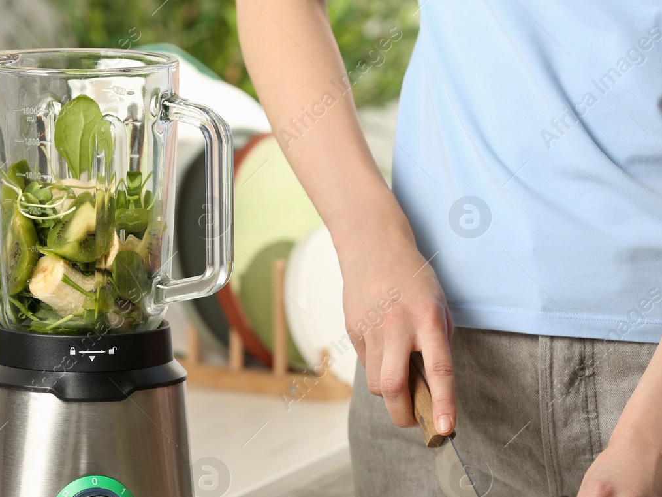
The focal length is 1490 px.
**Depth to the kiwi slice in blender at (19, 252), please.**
It's 939mm away.

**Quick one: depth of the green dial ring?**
Roughly 920mm from the viewpoint.

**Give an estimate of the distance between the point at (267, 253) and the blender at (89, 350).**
The distance is about 874mm.

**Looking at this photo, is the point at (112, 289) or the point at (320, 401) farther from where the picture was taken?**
Farther: the point at (320, 401)

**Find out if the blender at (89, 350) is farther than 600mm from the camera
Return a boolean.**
true

